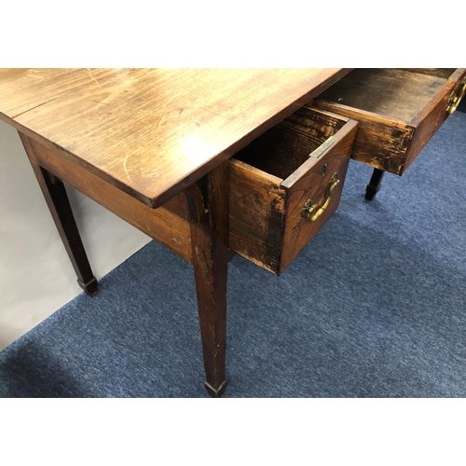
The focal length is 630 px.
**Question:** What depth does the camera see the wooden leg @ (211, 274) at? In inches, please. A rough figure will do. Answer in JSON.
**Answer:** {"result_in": 65}

